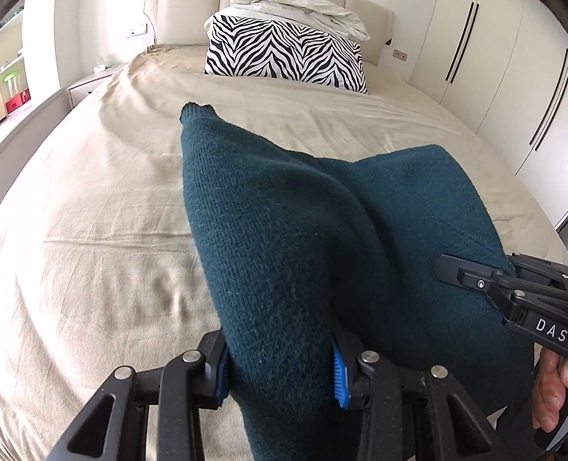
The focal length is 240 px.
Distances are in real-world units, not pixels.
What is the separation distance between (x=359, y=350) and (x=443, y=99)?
2.469 metres

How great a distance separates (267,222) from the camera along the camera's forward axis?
8.8 cm

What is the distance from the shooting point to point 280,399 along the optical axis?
0.070m

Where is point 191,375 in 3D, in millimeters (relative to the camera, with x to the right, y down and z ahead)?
(-30, 46, 63)

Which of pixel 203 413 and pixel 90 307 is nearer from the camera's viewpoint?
pixel 203 413

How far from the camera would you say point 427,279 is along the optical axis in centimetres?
13.7

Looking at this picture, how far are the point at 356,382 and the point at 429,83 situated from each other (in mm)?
2637

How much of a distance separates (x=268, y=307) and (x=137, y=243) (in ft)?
0.598

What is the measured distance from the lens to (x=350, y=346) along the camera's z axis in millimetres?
79

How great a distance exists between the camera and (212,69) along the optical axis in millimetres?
651

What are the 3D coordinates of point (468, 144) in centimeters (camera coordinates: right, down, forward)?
(70.6, -34.9, 67.9)

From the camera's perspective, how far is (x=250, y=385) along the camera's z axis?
0.071 meters

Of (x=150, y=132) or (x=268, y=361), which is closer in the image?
(x=268, y=361)

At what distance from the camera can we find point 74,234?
185 mm

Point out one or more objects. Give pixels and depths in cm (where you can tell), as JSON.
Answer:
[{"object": "crumpled pale duvet", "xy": [301, 9]}, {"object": "beige bed", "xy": [95, 220], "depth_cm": 20.2}, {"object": "dark teal knitted garment", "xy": [298, 243]}, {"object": "zebra-striped pillow", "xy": [282, 56], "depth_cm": 66.5}]

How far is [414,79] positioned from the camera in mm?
1856

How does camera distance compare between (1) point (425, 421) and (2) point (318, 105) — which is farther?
(2) point (318, 105)

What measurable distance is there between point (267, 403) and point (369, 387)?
0.036 m
